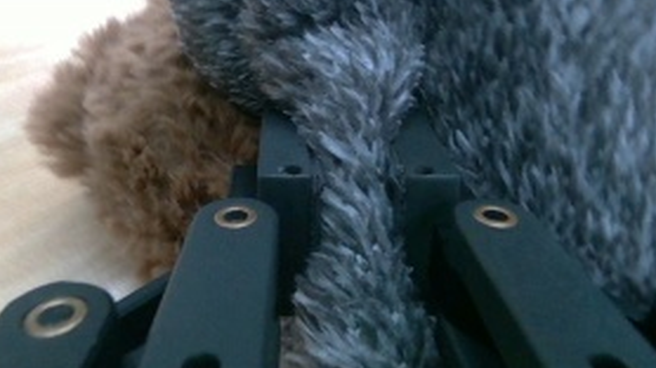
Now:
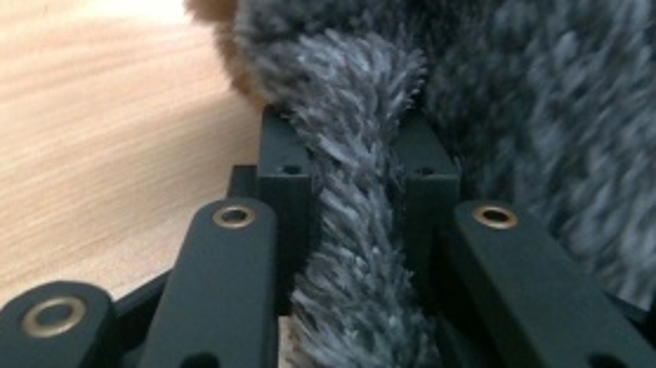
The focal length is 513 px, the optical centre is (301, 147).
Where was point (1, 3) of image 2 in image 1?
out of view
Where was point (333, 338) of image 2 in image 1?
moved
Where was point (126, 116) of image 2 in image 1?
[3, 130]
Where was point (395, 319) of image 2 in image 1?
moved
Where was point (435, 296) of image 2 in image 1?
on the gripper
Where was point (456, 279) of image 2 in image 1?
on the gripper
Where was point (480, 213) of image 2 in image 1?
on the gripper
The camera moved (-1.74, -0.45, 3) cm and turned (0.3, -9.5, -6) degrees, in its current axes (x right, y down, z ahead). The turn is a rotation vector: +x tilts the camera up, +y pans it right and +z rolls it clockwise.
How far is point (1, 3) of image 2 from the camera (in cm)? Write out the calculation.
Same point in image 1: out of view, so can't triangulate
Depth by eye ~ 22.5 cm
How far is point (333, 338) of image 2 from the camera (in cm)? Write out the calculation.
Same point in image 1: it moved, so can't triangulate
Depth by eye ~ 7.9 cm
